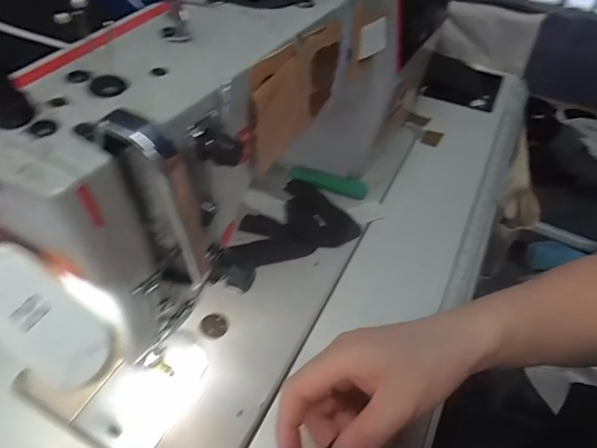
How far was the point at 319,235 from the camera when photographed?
1.400 feet

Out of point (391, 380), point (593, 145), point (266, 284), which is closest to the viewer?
point (391, 380)

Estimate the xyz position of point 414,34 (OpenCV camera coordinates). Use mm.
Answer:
(108, -177, 397)

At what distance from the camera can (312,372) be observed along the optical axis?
0.247 m

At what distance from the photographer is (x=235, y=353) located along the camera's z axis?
0.340 meters

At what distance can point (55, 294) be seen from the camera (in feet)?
0.578

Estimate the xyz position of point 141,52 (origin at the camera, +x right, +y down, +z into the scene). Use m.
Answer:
(-0.076, -0.083, 0.205)

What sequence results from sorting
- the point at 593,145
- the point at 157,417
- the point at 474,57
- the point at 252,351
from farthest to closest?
1. the point at 593,145
2. the point at 474,57
3. the point at 252,351
4. the point at 157,417

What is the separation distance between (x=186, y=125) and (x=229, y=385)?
0.214 meters

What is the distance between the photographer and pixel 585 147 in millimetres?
981

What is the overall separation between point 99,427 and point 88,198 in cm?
21.7

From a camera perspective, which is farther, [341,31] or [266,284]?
[266,284]

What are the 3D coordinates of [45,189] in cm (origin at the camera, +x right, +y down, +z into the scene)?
(-9.1, -1.2, 15.3)

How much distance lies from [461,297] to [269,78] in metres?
0.280

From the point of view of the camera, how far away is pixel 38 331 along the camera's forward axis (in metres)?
0.169

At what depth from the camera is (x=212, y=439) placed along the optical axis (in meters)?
0.299

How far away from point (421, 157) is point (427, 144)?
0.024 m

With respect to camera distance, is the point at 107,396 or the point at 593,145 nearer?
the point at 107,396

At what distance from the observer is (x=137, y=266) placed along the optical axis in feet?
0.659

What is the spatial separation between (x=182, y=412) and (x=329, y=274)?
169 millimetres

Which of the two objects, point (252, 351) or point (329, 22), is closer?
point (329, 22)

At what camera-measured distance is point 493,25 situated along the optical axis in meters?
0.624

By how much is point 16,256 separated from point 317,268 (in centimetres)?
26.1
